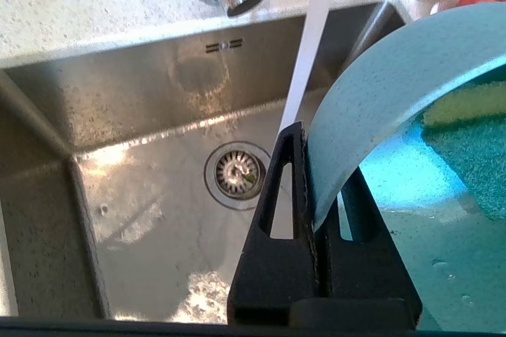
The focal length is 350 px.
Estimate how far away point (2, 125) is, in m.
0.328
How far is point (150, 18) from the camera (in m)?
0.368
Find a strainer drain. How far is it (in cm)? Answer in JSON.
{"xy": [238, 161], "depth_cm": 54.2}
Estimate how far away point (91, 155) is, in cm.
49.4
